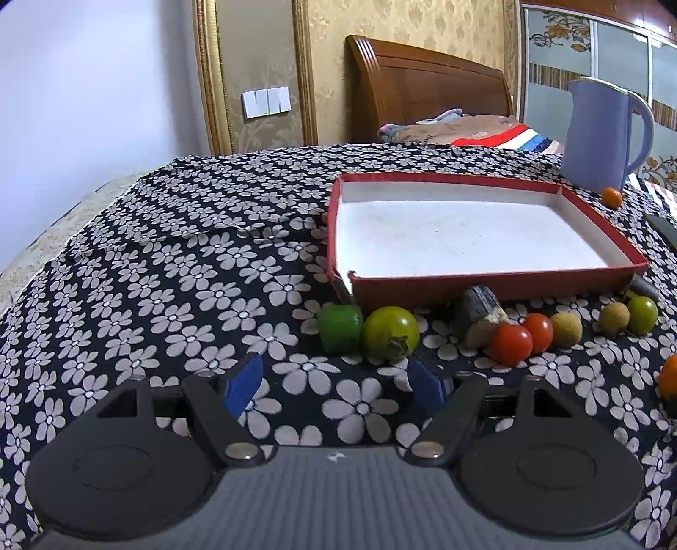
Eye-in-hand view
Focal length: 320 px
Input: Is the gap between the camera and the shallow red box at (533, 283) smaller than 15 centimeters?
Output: no
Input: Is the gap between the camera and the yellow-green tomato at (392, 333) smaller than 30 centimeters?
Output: yes
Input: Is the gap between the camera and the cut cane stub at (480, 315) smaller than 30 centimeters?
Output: yes
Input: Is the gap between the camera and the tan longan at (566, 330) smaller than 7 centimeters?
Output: no
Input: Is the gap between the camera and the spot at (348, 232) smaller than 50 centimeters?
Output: yes
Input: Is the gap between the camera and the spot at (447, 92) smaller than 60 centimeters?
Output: no
